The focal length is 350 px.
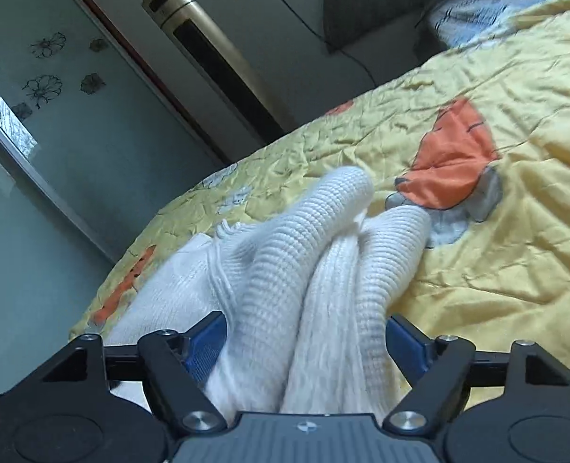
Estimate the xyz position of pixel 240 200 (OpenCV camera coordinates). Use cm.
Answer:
(-7.1, -4.9, 55.3)

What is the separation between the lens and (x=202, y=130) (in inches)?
65.28

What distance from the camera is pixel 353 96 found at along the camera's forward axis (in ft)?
4.261

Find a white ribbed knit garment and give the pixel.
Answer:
(311, 259)

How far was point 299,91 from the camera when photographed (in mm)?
1353

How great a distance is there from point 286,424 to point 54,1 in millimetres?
1878

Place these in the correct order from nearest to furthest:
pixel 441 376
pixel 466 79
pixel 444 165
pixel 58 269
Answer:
pixel 441 376, pixel 444 165, pixel 466 79, pixel 58 269

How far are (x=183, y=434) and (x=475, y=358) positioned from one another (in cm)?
7.4

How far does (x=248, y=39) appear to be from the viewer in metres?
1.273

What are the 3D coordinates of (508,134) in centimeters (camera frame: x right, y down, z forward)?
(19.0, -8.4, 24.9)

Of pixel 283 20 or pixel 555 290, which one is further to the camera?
pixel 283 20

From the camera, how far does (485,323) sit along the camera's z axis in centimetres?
15.8

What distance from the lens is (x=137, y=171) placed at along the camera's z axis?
1.324 meters

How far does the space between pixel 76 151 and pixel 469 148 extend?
1269 millimetres

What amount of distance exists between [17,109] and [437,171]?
132.4 cm

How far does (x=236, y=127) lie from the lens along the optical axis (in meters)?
1.621

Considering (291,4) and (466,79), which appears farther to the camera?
(291,4)

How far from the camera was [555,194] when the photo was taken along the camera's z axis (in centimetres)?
16.9
